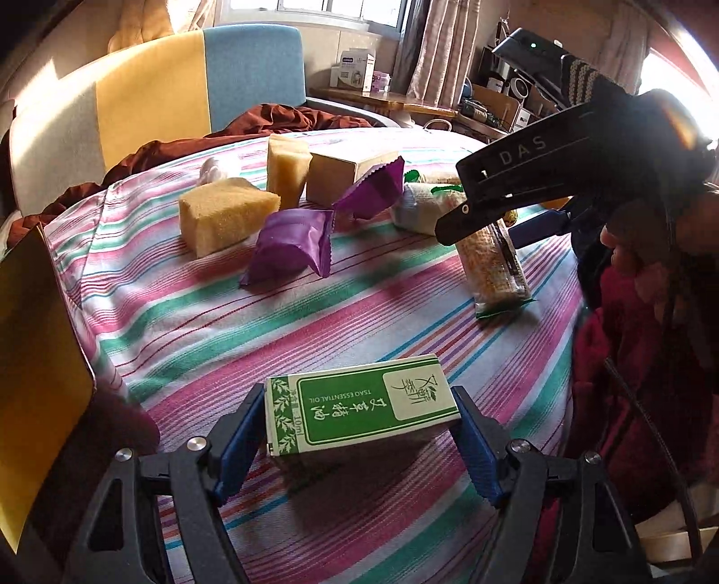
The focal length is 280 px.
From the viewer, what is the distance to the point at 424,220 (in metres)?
0.212

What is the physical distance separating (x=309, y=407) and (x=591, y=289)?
0.932ft

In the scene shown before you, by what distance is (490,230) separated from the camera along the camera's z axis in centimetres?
18.2

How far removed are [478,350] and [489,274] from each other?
0.054 meters

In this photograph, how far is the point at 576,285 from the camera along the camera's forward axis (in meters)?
0.222

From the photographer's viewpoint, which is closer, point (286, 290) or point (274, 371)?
point (274, 371)

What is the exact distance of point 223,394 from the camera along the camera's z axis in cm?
11.9

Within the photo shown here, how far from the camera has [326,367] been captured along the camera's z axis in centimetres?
13.6

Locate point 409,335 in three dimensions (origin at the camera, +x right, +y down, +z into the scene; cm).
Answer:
(3.0, 1.2, 15.7)

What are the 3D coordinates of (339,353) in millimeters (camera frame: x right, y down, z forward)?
(-10, 20, 143)

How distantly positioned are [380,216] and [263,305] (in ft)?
0.480

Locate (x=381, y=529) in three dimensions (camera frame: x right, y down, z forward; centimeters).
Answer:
(1.0, 9.0, 8.9)

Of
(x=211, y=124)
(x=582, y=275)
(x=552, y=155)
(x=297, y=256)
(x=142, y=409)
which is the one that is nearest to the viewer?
(x=552, y=155)

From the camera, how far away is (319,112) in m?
0.618

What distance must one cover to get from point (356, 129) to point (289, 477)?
59.3 cm

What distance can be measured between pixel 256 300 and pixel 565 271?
30.1 centimetres

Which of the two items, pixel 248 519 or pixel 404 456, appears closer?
pixel 248 519

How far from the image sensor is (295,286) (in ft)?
0.559

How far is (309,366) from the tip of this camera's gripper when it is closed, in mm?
26

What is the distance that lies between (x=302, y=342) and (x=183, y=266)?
0.364 ft

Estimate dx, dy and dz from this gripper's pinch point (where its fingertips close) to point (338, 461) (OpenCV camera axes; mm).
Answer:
(-8, 26, -29)

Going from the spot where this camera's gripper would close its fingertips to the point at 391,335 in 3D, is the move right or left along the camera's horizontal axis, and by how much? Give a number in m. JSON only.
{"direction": "right", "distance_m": 0.019}

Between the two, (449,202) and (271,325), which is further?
(449,202)

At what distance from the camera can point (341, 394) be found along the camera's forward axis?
0.094 metres

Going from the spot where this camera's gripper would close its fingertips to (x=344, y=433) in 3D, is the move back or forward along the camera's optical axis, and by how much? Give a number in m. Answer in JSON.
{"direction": "back", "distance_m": 0.045}

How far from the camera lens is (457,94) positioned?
4.135ft

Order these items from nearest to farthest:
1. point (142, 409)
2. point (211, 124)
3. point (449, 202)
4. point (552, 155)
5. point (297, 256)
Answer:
point (552, 155) < point (142, 409) < point (297, 256) < point (449, 202) < point (211, 124)
